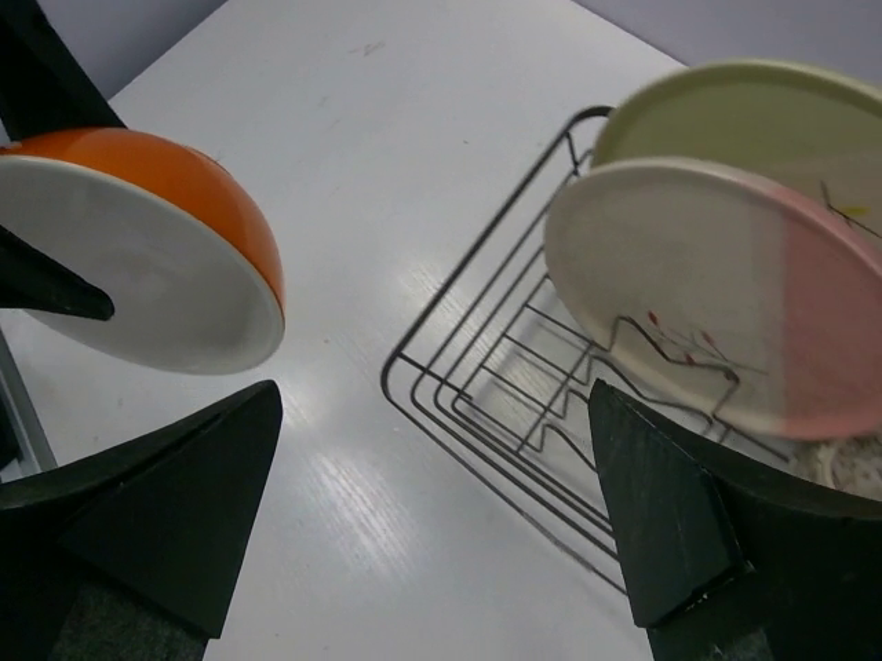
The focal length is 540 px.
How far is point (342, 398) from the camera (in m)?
0.47
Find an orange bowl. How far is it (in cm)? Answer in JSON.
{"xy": [127, 207], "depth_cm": 16.2}
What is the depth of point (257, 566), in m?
0.44
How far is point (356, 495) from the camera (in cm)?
43.7
